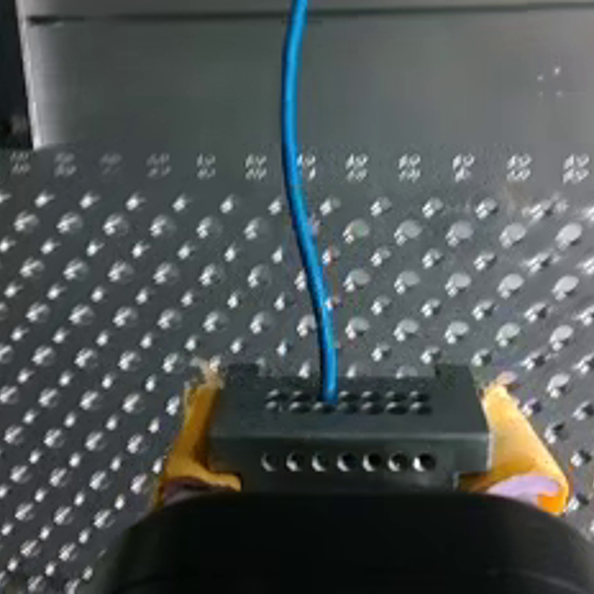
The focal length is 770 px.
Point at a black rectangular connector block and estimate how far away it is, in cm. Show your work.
Pixel: (398, 439)
Edge pixels: (211, 428), (487, 428)
Size in pixels = 487 - 211 = 276 px
True size ≈ 4.0 cm
Distance from the camera = focal length * true size / size in pixels = 770 * 4.0 / 276 = 11.2 cm
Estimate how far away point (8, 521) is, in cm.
37.1
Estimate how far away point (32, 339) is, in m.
0.339
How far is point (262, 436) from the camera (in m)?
0.110
